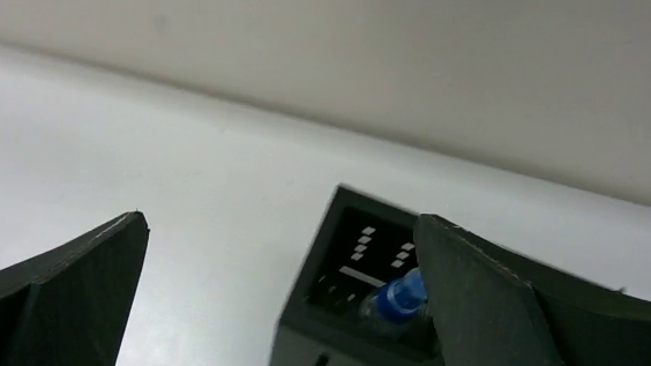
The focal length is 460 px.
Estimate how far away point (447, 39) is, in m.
0.413
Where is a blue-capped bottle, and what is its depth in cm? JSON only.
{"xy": [393, 306], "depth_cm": 25.6}
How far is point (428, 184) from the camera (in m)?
0.483
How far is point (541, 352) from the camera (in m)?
0.076
